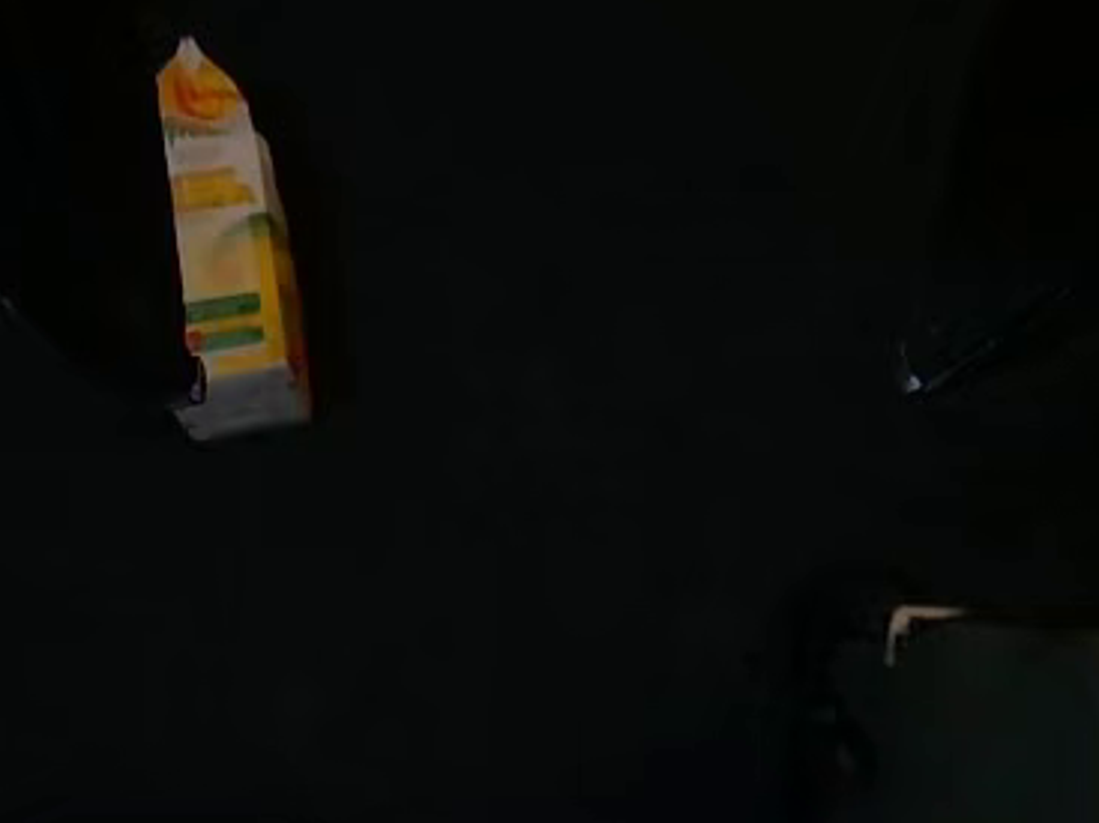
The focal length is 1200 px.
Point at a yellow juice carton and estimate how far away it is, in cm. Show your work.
Pixel: (229, 228)
Endpoints: (202, 53), (246, 428)
Apparent size = √((246 - 202)² + (428 - 53)²) = 378 px
True size ≈ 21.4 cm
Depth = focal length · true size / apparent size = 1200 · 21.4 / 378 = 67.9 cm
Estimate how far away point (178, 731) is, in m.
0.61
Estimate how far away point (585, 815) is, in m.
0.58
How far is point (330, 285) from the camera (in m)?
0.69
